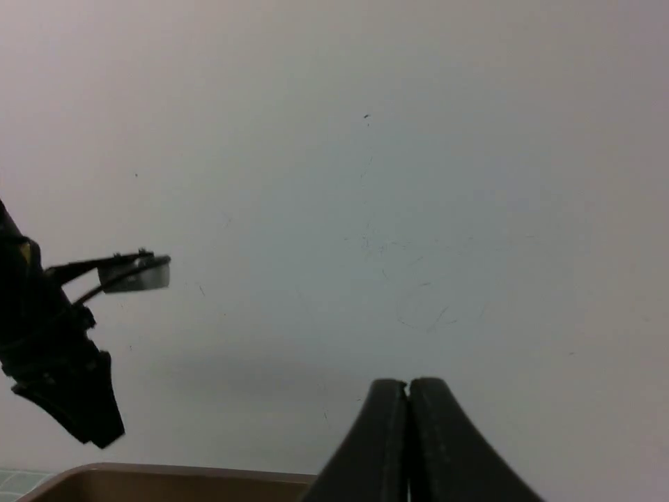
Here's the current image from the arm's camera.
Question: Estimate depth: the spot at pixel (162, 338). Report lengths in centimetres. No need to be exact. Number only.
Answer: 73

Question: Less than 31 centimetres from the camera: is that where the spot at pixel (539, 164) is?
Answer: No.

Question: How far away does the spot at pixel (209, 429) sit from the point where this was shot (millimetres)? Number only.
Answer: 727

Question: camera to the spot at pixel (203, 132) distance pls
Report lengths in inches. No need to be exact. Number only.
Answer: 26

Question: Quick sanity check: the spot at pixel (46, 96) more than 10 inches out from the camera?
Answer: Yes.

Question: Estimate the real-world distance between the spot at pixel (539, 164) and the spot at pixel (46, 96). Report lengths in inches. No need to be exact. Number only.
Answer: 21

